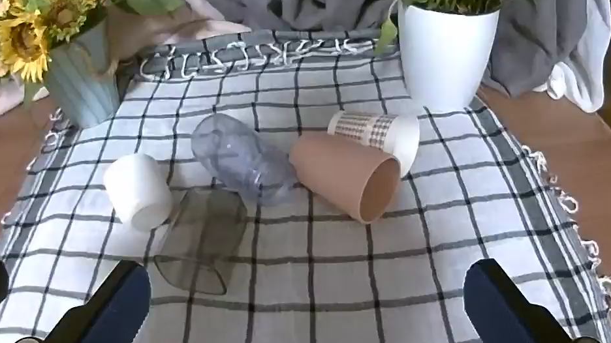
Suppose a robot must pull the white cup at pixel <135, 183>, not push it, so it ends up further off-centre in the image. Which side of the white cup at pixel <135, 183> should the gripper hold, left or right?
Left.
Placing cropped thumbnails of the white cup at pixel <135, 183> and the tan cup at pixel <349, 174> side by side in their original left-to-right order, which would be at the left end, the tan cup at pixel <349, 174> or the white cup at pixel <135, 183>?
The white cup.
